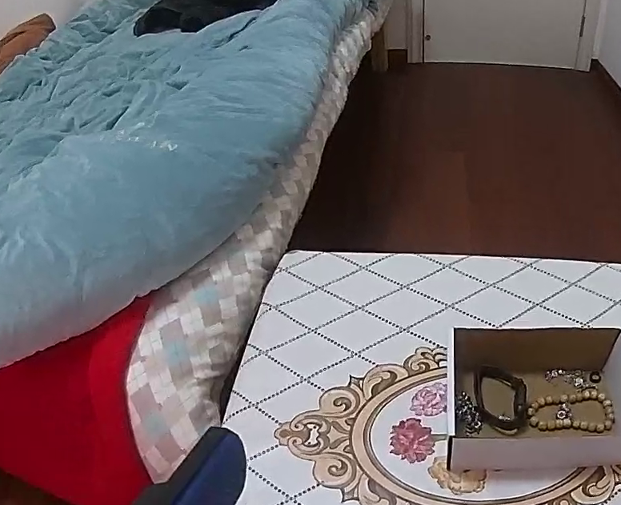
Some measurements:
Query: Using depth, how far is the point at column 500, row 65 from the point at column 358, row 154? I need it in meters. No need to be exact.
Result: 1.1
Query: Find the depth of the point at column 456, row 61. I need it in meters. No need to be exact.
Result: 2.2
Query: Give the depth of the point at column 358, row 154 relative to the camera. I need it in meters. No need to be exact.
Result: 1.7
